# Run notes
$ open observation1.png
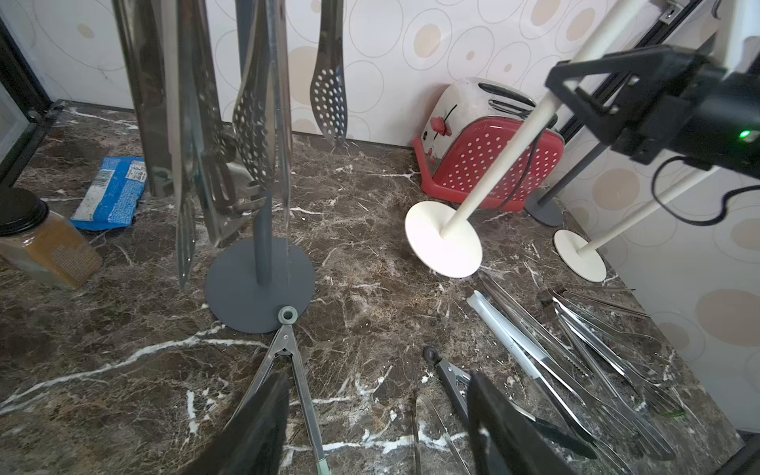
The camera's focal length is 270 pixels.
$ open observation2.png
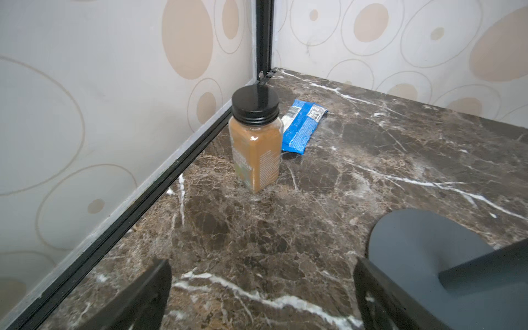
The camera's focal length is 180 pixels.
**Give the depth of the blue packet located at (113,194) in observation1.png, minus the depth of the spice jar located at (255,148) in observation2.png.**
7 inches

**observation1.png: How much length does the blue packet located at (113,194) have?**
approx. 5 inches

